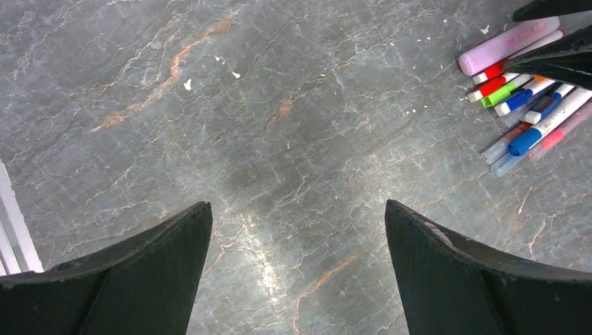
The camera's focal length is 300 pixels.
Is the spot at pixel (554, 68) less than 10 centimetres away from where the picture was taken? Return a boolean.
False
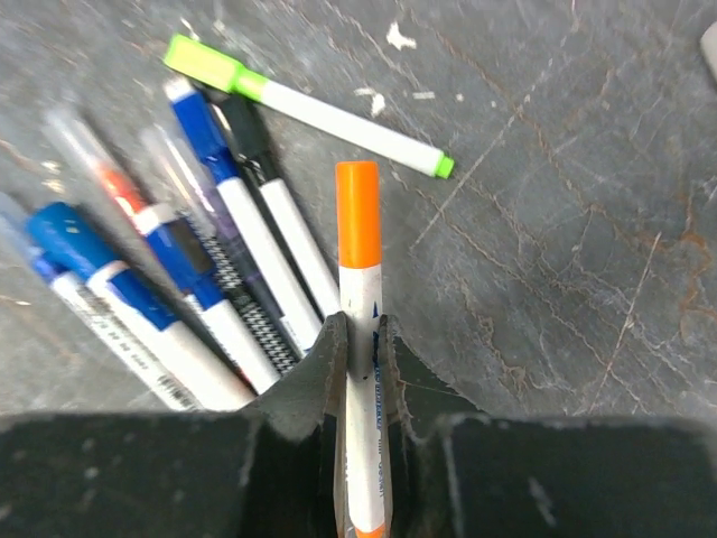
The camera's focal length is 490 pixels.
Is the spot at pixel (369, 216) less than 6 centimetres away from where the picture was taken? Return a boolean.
False
